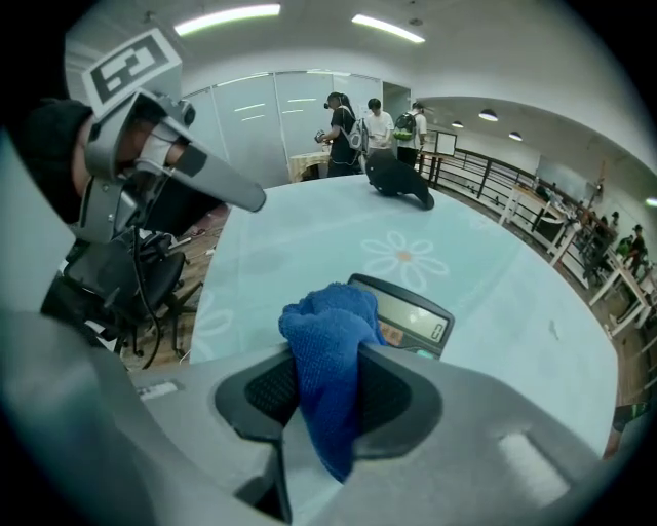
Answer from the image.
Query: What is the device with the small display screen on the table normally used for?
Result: Performing arithmetic calculations.
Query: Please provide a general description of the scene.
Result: The photo shows an indoor room with a table covered in a pale, flower-patterned surface, on which several items rest near a gripper. Another gripper device bearing a black-and-white marker is visible on the left. Several people are standing in the background beneath ceiling lights.
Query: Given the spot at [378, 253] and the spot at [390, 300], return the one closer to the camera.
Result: Going with the spot at [390, 300].
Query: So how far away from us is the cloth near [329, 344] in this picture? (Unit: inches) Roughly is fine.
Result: Roughly 3 inches.
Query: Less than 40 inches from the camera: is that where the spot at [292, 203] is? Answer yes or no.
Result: Yes.
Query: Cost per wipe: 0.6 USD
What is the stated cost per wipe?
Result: 0.6 USD.
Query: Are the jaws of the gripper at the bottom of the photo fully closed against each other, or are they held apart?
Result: The jaws are held apart, with an item between them.
